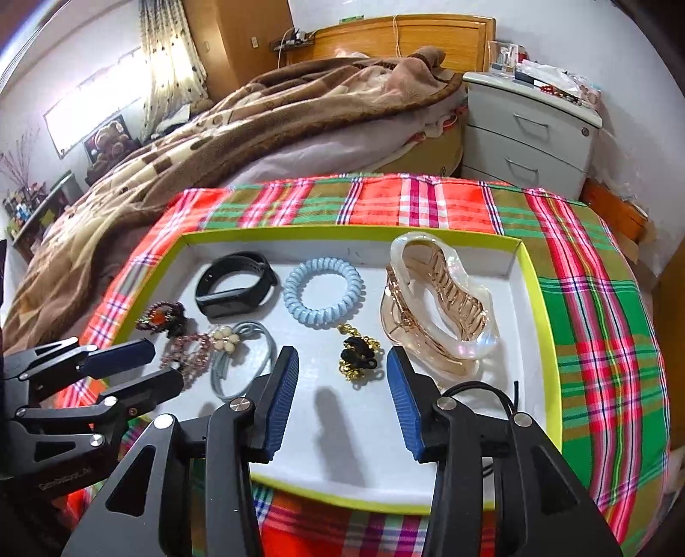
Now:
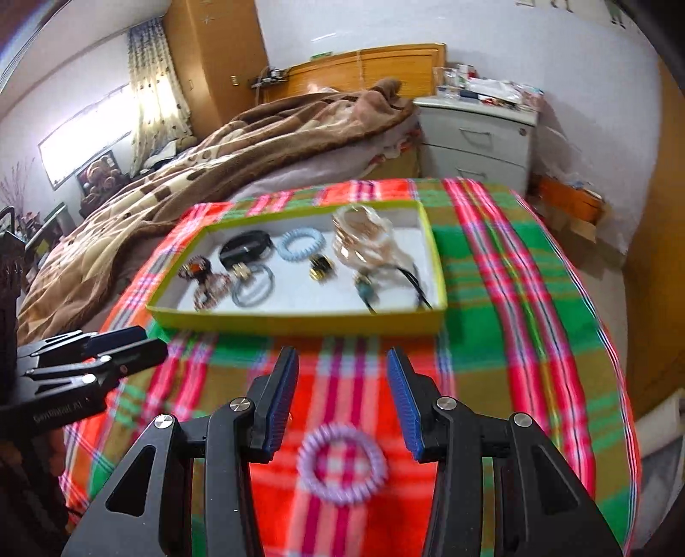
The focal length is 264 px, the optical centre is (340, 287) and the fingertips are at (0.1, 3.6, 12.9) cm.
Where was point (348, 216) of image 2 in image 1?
[408, 252]
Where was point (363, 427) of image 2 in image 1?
out of view
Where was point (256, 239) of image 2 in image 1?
[252, 270]
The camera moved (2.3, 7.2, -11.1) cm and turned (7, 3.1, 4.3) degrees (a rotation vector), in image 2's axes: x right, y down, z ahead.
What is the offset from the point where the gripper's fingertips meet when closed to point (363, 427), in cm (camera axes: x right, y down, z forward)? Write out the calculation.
Same point in image 1: out of view, so can't triangulate
Depth by eye ≈ 14.9 cm
Right of the camera ≈ 1.4 cm
Down from the camera ≈ 8.8 cm
Offset = (right, down, depth) - fingertips = (1.4, 8.8, 14.9) - (0.1, 3.6, 12.9) = (1.3, 5.2, 2.0) cm
Would the fingertips close on that exact spot? no
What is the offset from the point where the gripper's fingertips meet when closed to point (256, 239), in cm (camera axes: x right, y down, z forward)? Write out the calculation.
Same point in image 1: (252, 270)
Lens distortion: small
Without the rotation = (252, 270) rotated by (-7, -3.1, -4.3) degrees = (236, 310)
Disparity in y = 310 - 239 = 71 px
Pixels from centre = 310 - 287 = 23 px
Depth = (focal length * move down - pixels from centre * move ahead) / disparity = (264 * 7.2 - 23 * (-11.1)) / 71 = (1900.8 - (-255.3)) / 71 = 2156.1 / 71 = 30.4 cm
Right of the camera ≈ -10.1 cm
Down from the camera ≈ -5.9 cm
Offset = (right, down, depth) - fingertips = (-10.1, -5.9, 30.4) - (0.1, 3.6, 12.9) = (-10.2, -9.5, 17.5) cm
Would the fingertips close on that exact spot? no
